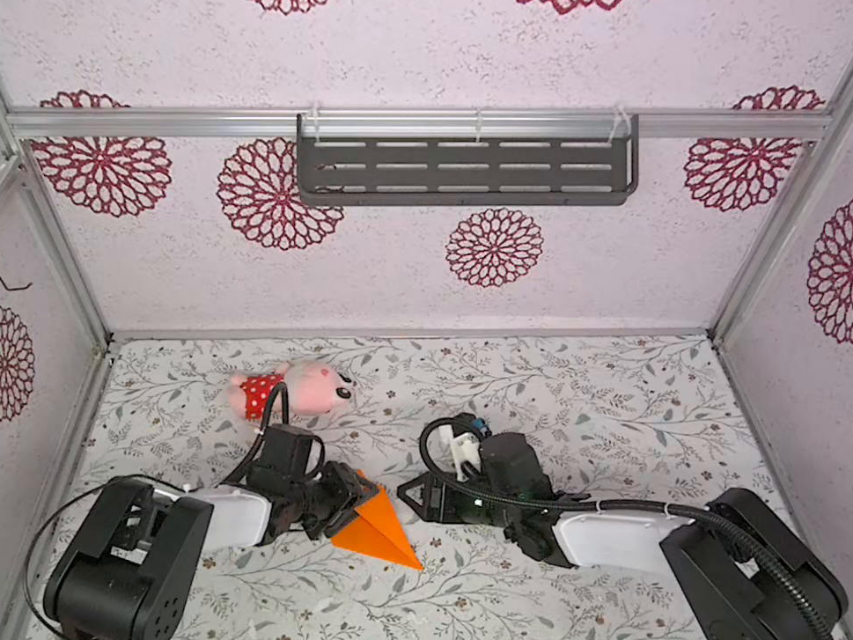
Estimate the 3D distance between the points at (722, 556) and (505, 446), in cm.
28.9
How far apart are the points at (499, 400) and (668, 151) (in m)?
0.47
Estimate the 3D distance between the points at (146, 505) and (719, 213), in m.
1.01
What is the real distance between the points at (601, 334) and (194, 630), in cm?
88.4
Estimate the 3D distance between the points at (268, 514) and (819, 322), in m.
0.90
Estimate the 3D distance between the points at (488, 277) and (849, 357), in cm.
57.0
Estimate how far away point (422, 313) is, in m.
1.27
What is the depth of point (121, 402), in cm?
114.6
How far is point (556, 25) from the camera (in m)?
0.87
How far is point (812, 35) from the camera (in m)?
0.88
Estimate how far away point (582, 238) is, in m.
1.13
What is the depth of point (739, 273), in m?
1.18
